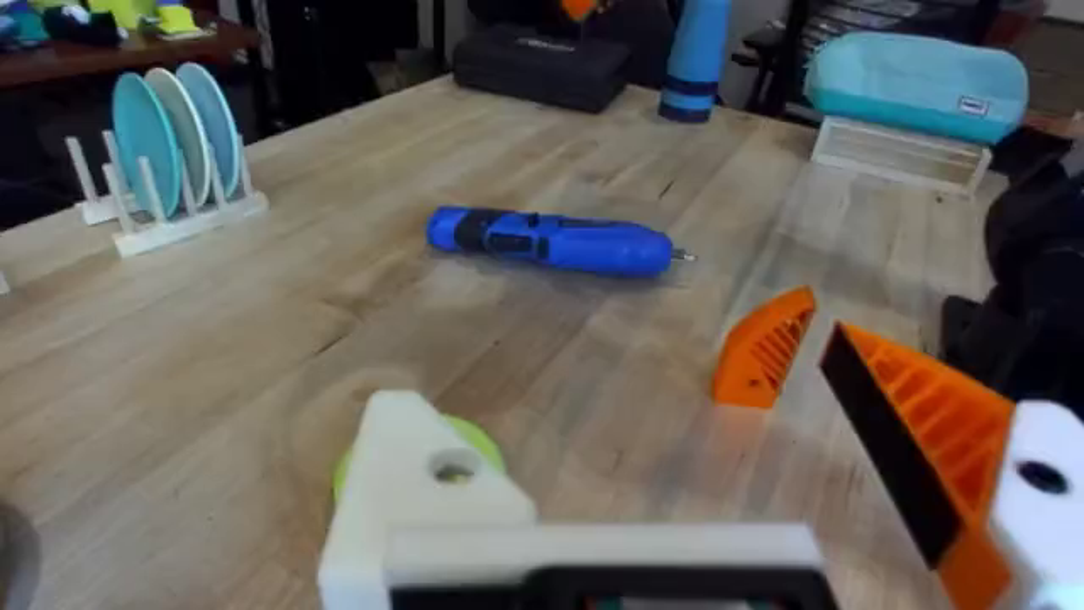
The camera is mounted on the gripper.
length of the blue screwdriver:
23.4 cm
required jaw opening for the blue screwdriver:
4.3 cm
dist the blue screwdriver at (551, 241) to the plain white holder at (190, 226):
30.5 cm
